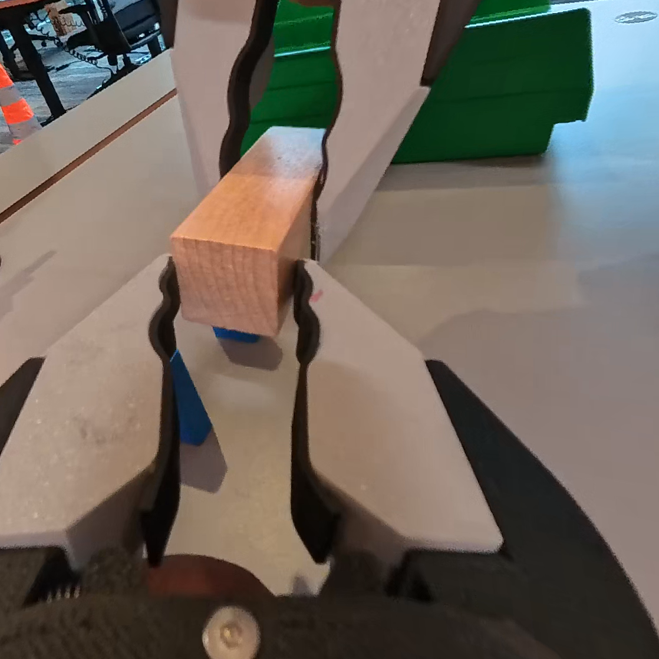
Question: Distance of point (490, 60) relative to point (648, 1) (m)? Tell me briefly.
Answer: Around 0.409 meters.

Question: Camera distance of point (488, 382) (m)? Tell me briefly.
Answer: Roughly 0.256 meters.

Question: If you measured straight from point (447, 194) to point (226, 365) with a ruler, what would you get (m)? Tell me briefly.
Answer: 0.215 meters

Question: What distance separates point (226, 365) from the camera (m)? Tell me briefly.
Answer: Roughly 0.276 meters.

